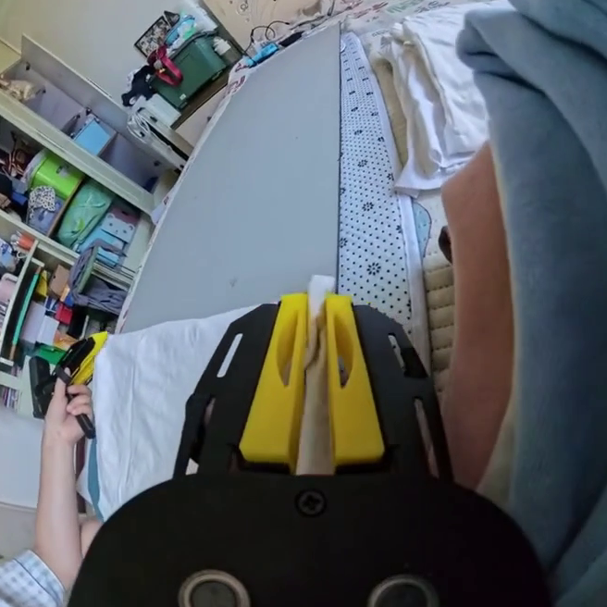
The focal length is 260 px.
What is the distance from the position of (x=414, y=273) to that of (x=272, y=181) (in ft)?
0.992

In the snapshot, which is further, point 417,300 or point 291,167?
point 291,167

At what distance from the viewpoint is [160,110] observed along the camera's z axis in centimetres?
176.7

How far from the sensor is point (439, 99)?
0.766ft

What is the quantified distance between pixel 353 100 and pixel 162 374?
0.551 meters

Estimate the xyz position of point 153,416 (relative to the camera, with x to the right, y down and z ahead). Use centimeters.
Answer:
(-20.9, 15.6, 31.2)

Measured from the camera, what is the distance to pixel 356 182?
0.980 ft

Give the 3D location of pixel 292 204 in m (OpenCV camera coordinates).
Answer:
(-0.015, -0.138, 0.351)

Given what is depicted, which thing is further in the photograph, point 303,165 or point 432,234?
point 303,165

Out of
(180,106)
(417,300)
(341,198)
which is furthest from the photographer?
(180,106)

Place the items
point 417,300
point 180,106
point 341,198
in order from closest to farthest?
point 417,300, point 341,198, point 180,106

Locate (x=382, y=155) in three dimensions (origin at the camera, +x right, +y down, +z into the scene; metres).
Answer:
(0.099, -0.187, 0.294)

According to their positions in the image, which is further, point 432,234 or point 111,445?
point 111,445

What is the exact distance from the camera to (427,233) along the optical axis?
22.4 centimetres

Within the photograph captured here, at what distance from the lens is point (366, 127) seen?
0.336 m

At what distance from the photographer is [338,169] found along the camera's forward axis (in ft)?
1.076

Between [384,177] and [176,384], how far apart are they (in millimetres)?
360

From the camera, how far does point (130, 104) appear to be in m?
1.662

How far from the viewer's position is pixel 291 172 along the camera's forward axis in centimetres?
38.9

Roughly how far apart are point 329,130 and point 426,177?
229 millimetres

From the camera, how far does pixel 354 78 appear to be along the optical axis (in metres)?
0.434

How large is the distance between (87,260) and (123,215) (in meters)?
1.220

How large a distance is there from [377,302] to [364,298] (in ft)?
0.045
